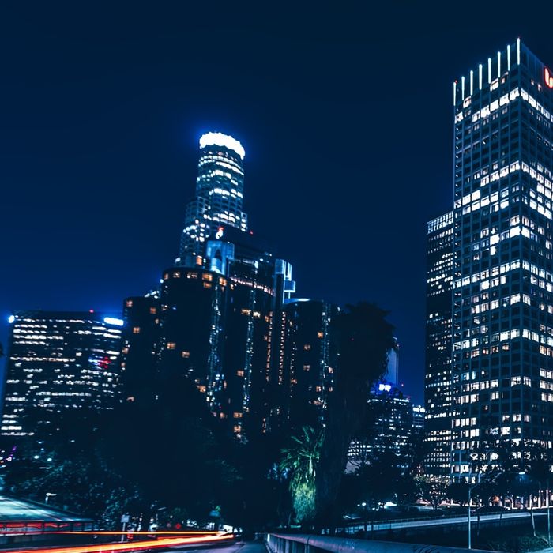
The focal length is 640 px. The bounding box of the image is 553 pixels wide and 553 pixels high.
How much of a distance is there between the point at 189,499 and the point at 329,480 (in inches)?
626

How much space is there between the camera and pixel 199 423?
7950 centimetres

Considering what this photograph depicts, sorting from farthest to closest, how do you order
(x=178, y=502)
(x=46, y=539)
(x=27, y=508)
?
1. (x=178, y=502)
2. (x=27, y=508)
3. (x=46, y=539)

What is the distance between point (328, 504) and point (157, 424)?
2132cm

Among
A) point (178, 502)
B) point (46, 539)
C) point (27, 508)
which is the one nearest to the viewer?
point (46, 539)

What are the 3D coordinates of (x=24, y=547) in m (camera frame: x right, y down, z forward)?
(-12.32, 13.28, 31.33)

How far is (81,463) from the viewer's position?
66500mm

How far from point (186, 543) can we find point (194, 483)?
25293 mm

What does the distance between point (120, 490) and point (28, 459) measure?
1642 centimetres

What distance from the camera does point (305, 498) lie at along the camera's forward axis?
7362 centimetres

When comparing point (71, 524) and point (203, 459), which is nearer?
point (71, 524)

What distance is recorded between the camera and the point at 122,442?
2645 inches

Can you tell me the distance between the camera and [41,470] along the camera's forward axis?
246 ft

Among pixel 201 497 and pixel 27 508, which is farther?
pixel 201 497

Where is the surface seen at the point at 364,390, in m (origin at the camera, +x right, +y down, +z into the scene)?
(10.50, 13.61, 76.31)

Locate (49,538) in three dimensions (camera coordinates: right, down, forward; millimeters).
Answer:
(-12998, 14988, 36625)

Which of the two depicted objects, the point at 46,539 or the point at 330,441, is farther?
the point at 330,441

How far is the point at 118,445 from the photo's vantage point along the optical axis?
66.9 metres

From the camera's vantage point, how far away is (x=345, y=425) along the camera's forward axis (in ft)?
245

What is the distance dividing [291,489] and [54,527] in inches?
1702

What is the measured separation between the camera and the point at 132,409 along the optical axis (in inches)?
2820

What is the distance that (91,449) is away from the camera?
67.8 m

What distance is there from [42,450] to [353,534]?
1441 inches
